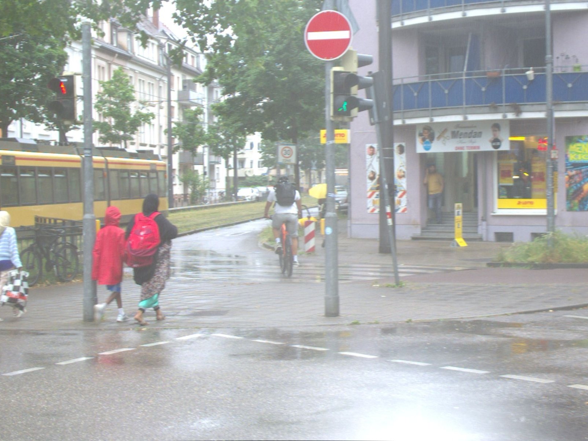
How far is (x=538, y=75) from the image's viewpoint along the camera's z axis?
108ft

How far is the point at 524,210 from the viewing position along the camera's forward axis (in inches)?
1350

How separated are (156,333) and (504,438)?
7.72m

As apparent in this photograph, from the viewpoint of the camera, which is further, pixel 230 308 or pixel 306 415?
pixel 230 308

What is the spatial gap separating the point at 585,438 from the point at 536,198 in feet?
88.7

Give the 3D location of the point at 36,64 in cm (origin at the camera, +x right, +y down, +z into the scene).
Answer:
(-1162, -697, 5656)

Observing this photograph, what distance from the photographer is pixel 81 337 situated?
1342 cm

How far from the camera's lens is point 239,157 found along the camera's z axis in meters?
15.1

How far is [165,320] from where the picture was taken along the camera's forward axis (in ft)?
50.0

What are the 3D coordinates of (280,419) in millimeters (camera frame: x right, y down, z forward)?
(-92, 1312, 8345)

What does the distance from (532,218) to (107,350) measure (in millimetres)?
20979

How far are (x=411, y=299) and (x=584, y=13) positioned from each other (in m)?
18.0

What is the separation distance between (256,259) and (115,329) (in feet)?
6.31

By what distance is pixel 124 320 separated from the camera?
1498 cm

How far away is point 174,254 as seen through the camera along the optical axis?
1487 centimetres

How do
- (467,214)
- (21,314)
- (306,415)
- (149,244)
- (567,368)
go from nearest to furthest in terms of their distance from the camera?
1. (567,368)
2. (306,415)
3. (149,244)
4. (21,314)
5. (467,214)

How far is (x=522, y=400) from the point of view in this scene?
9.18 meters

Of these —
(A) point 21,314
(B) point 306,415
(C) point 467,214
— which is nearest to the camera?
(B) point 306,415

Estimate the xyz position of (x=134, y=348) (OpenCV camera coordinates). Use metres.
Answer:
(-1.54, 1.24, 12.18)

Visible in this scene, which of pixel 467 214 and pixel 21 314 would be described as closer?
pixel 21 314

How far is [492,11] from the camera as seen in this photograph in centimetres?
3344

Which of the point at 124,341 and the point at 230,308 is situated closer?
the point at 124,341

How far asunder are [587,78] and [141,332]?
20818 millimetres
